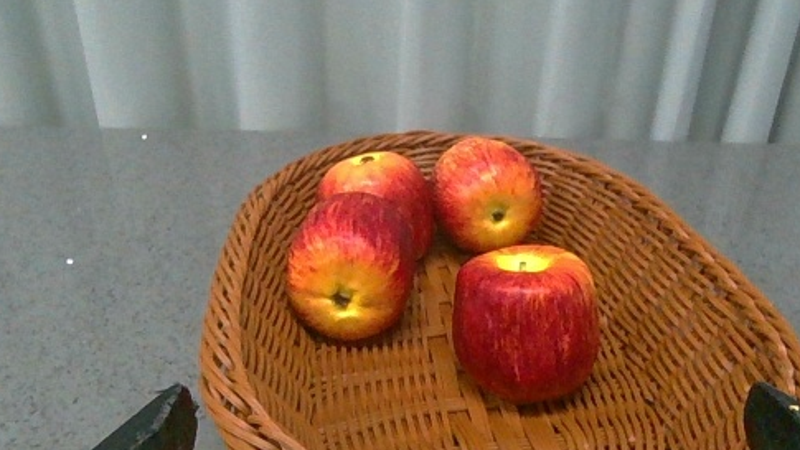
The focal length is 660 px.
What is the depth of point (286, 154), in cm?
61.7
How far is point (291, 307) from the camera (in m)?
0.335
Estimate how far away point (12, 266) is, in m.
0.429
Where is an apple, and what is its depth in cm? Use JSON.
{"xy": [525, 322], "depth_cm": 26.9}
